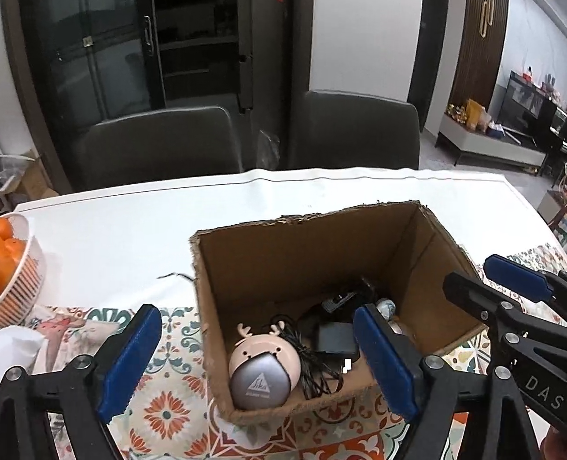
**Question:** When you look at this picture and think about how far things are from the camera, which would you say is nearer, pixel (340, 246) or pixel (399, 192)?
[A] pixel (399, 192) [B] pixel (340, 246)
**Answer:** B

**Question:** Farther one, pixel (241, 333) or pixel (131, 370)?
[A] pixel (131, 370) [B] pixel (241, 333)
**Answer:** B

**Question:** What's the 3D distance pixel (449, 95) to pixel (340, 246)?
[A] 275.1 cm [B] 132.9 cm
**Answer:** A

**Question:** Is pixel (449, 95) more in the foreground than pixel (84, 345)?
[A] No [B] Yes
**Answer:** A

**Question:** Report the depth value at pixel (203, 236).
[A] 2.3 cm [B] 4.9 cm [C] 21.1 cm [D] 10.1 cm
**Answer:** C

